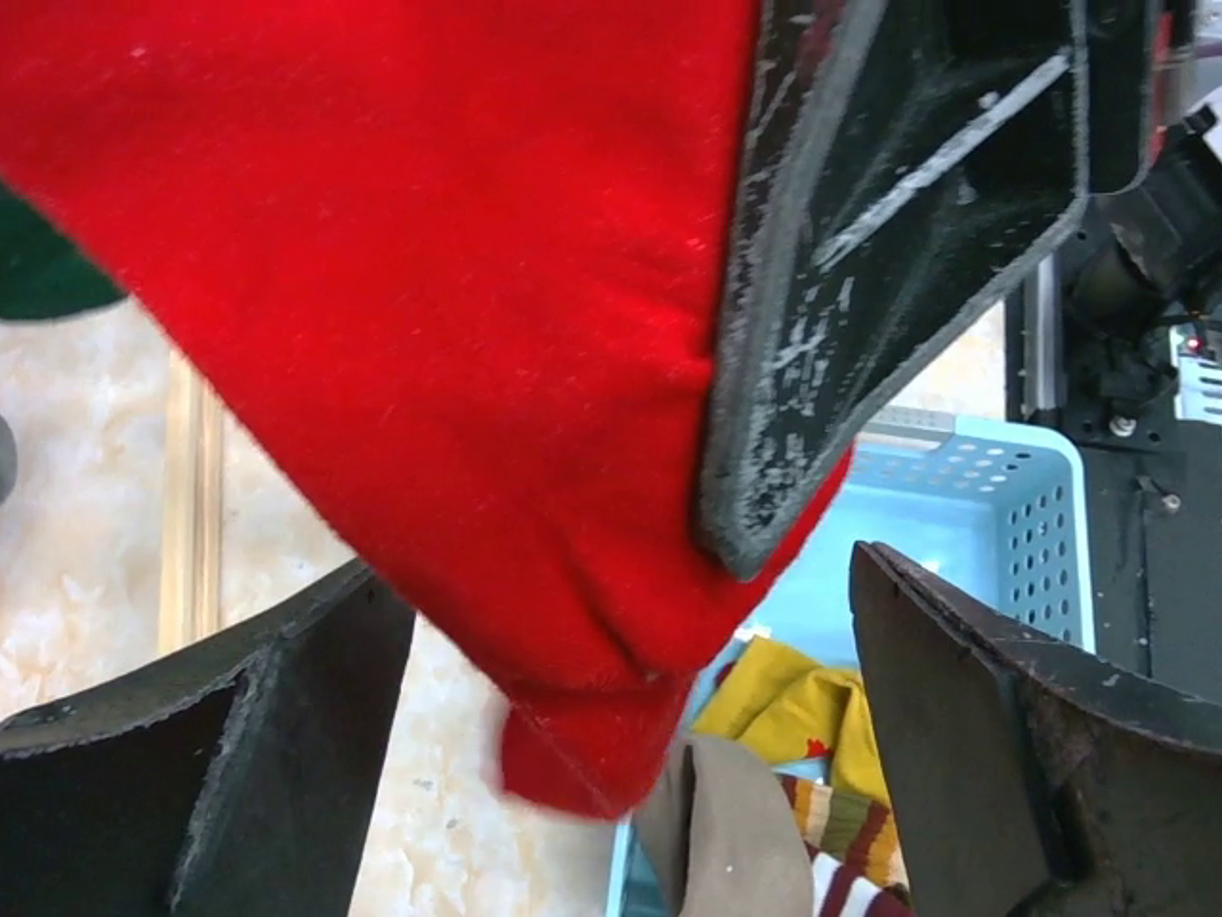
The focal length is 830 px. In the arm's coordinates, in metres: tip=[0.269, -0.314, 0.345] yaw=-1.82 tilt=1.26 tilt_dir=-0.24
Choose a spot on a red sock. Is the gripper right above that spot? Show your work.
Red sock: at (394, 191)
Going straight down, the gripper lands at: (630, 565)
Gap right in the picture ~ -0.020 m
Gap up in the picture ~ 0.013 m
Picture right, in the arm's axes = (cos(yaw), sin(yaw)) = (cos(-1.82), sin(-1.82)) = (-0.247, -0.969)
Picture up, in the arm's axes = (-sin(yaw), cos(yaw)) = (0.969, -0.247)
Move = gap right * picture right + gap up * picture up = -0.020 * (-0.247, -0.969) + 0.013 * (0.969, -0.247) = (0.018, 0.016) m
New position = tip + move = (0.269, -0.314) + (0.018, 0.016) = (0.287, -0.298) m
Length of the move = sqrt(0.018**2 + 0.016**2) = 0.024 m
Lined up (within 0.02 m)? 0.024 >= 0.02, so no
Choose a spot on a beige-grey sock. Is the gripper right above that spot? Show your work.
Beige-grey sock: at (715, 826)
Going straight down, the gripper lands at: (630, 565)
Gap right in the picture ~ 0.027 m
Gap up in the picture ~ -0.049 m
Picture right, in the arm's axes = (cos(yaw), sin(yaw)) = (cos(-1.82), sin(-1.82)) = (-0.247, -0.969)
Picture up, in the arm's axes = (-sin(yaw), cos(yaw)) = (0.969, -0.247)
Move = gap right * picture right + gap up * picture up = 0.027 * (-0.247, -0.969) + (-0.049) * (0.969, -0.247) = (-0.054, -0.014) m
New position = tip + move = (0.269, -0.314) + (-0.054, -0.014) = (0.215, -0.328) m
Length of the move = sqrt((-0.054)**2 + (-0.014)**2) = 0.056 m
Lined up (within 0.02 m)? 0.056 >= 0.02, so no
